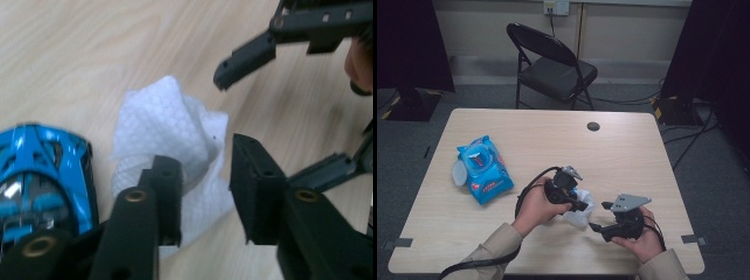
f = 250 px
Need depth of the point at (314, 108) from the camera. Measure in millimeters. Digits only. 237
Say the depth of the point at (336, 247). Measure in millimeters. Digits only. 53
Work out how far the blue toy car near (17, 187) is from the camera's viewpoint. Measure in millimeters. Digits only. 126
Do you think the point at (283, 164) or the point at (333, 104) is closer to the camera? point at (283, 164)
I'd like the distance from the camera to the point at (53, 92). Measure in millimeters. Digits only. 172
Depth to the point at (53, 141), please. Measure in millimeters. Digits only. 143
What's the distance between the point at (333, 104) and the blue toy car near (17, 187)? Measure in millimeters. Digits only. 265
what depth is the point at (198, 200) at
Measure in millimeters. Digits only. 159
